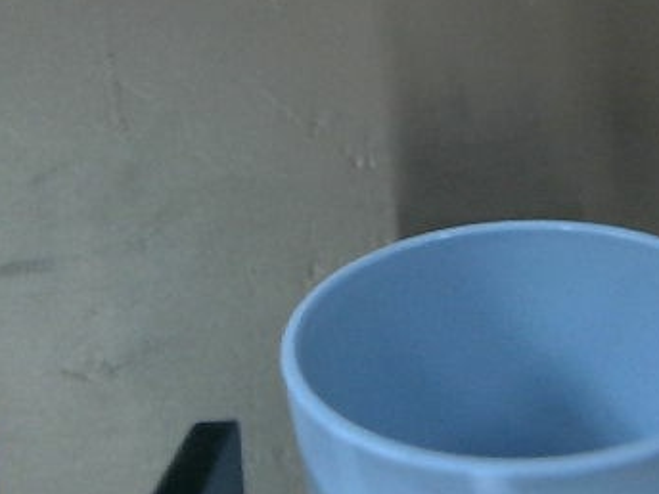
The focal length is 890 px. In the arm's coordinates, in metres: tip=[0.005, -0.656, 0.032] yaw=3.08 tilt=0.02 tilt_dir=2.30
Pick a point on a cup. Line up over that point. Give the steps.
Cup: at (523, 395)
Where the gripper would land: (502, 381)
Offset right in the picture ~ 0.004 m
Offset up in the picture ~ -0.003 m
Picture right, in the arm's axes = (cos(yaw), sin(yaw)) = (cos(3.08), sin(3.08)) = (-0.998, 0.062)
Picture up, in the arm's axes = (-sin(yaw), cos(yaw)) = (-0.062, -0.998)
Move = offset right * picture right + offset up * picture up = 0.004 * (-0.998, 0.062) + (-0.003) * (-0.062, -0.998) = (-0.004, 0.003) m
Target = tip + move = (0.005, -0.656) + (-0.004, 0.003) = (0.001, -0.653) m
Distance to move = sqrt((-0.004)**2 + 0.003**2) = 0.005 m
Already lined up (within 0.02 m)? 0.005 < 0.02, so yes
